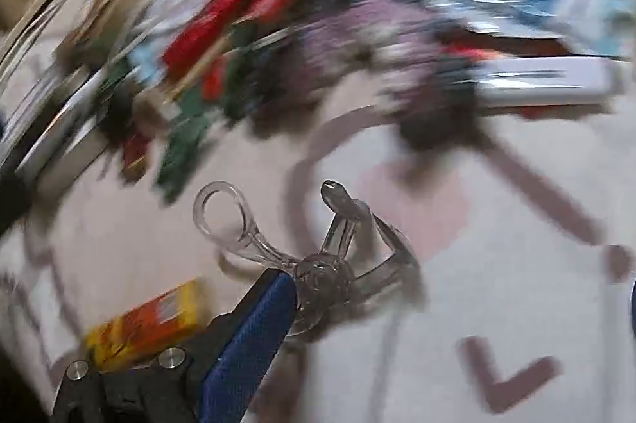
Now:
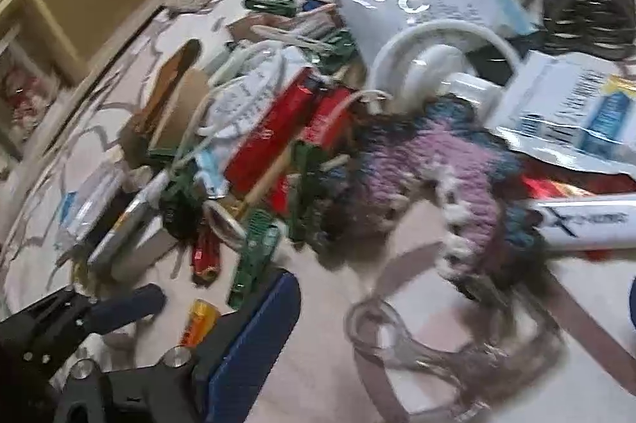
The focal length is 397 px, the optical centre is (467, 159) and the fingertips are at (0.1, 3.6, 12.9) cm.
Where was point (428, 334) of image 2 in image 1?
[360, 191]
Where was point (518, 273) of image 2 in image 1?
[454, 123]
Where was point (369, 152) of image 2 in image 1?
[307, 24]
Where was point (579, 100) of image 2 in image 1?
out of view
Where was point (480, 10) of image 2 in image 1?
out of view
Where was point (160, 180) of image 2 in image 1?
[94, 80]
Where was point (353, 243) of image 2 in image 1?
[287, 111]
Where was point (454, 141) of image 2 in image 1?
[389, 10]
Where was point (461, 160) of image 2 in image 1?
[395, 27]
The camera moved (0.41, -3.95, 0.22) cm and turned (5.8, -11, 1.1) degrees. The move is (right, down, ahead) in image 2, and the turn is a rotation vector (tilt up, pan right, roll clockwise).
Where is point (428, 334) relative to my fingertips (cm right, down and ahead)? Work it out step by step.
Same point in image 1: (360, 191)
Lens distortion: too large to triangulate
Estimated depth ≈ 13.8 cm
Right of the camera ≈ -1.5 cm
Down from the camera ≈ 6.6 cm
From the fingertips = (right, down, depth) - fingertips = (-1.5, 6.6, 13.8) - (0.1, 3.6, 12.9) = (-1.6, 3.0, 0.9) cm
Between the fingers? no
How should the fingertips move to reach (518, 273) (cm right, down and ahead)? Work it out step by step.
Same point in image 1: (454, 123)
Lens distortion: small
Corrected for the turn = (454, 123) rotated by (-5.8, 11, -1.1) degrees = (530, 163)
Parallax in y = 163 - 273 = -110 px
Pixels from centre = 163 - 159 = 4 px
Depth = (focal length * move down - pixels from centre * move ahead) / parallax = (397 * (-3.95) - 4 * 0.22) / (-110) = (-1568.15 - 0.88) / (-110) = -1569.03 / (-110) = 14.3 cm
Right of the camera ≈ 1.9 cm
Down from the camera ≈ 4.3 cm
From the fingertips = (right, down, depth) - fingertips = (1.9, 4.3, 14.3) - (0.1, 3.6, 12.9) = (1.8, 0.7, 1.4) cm
Between the fingers? maybe
